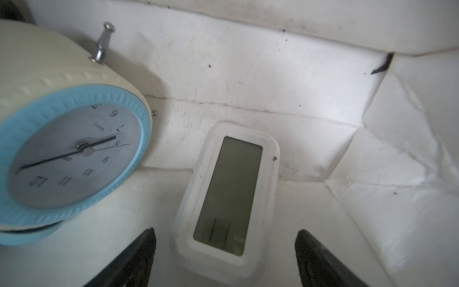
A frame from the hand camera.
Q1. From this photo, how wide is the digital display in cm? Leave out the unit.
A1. 2.8

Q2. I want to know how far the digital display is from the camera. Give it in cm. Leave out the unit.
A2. 9.8

